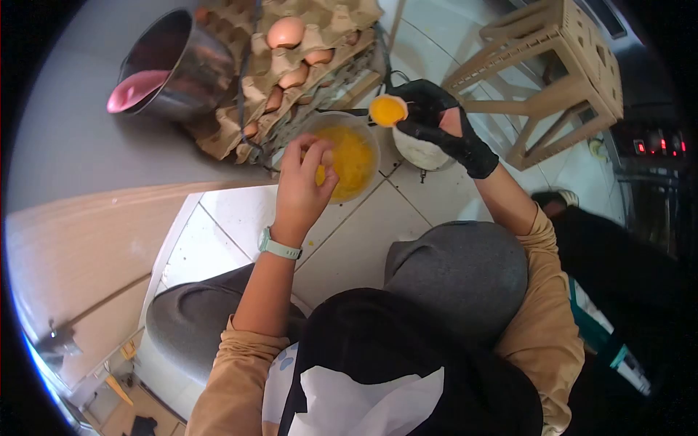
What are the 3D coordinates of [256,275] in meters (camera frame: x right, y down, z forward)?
(-0.121, 0.069, 0.272)

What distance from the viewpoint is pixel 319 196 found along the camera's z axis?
28.6 centimetres

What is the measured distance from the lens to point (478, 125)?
0.501 meters

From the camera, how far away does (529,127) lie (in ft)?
1.122

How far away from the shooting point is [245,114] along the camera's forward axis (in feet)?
0.788

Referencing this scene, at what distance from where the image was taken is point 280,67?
8.73 inches

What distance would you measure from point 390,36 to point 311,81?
15.5 centimetres

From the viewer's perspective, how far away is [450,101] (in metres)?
0.215

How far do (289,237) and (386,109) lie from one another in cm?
19.5

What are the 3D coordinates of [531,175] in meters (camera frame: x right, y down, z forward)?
(0.558, -0.142, 0.508)

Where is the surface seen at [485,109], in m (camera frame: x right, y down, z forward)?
(0.314, -0.260, 0.399)

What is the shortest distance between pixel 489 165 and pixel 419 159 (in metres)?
0.260

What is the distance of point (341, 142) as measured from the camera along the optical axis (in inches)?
17.89

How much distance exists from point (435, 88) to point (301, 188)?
0.200 m

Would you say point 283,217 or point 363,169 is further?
point 363,169

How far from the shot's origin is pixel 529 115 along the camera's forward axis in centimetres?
30.6

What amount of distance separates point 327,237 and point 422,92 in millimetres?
408

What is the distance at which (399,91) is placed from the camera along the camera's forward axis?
22.6cm

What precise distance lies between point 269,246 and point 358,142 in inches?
11.38
